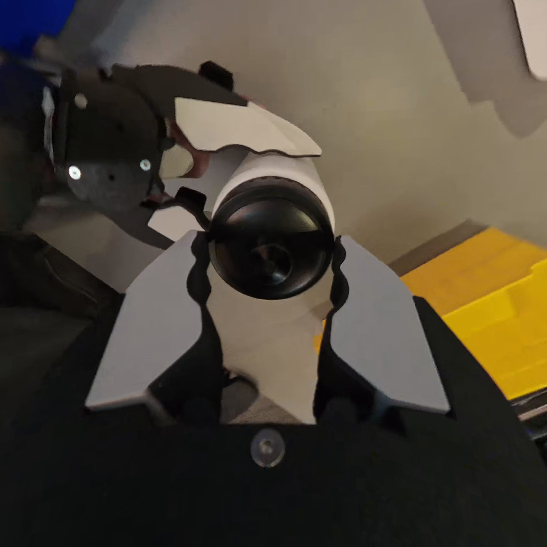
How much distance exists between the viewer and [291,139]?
16.3 cm

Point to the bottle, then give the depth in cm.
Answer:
[297, 172], 14.4 cm

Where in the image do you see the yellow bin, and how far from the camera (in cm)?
[495, 313], 44.0 cm

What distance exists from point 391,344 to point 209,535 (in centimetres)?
5.6

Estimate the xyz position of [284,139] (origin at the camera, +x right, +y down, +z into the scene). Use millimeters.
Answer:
(6, -82, 161)

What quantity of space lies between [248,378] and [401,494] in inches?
20.43

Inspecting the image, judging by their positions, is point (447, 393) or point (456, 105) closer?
point (447, 393)

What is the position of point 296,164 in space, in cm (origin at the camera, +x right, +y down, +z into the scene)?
(1.4, -6.7, 16.1)

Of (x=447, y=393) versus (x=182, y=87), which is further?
(x=182, y=87)

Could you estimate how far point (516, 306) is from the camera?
0.431 metres

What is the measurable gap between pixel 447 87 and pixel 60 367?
37.1 centimetres

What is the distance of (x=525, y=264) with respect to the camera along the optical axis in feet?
0.943

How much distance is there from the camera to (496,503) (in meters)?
0.049

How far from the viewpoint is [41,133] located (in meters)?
0.107

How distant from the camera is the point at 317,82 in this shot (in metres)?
0.265

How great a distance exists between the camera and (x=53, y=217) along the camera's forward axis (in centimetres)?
34.2

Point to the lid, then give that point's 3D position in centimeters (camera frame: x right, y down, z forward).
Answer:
(269, 249), at (-0.2, -1.2, 13.0)

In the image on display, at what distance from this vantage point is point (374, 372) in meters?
0.068

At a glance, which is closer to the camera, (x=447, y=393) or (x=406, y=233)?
(x=447, y=393)

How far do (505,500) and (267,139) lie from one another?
0.554 ft
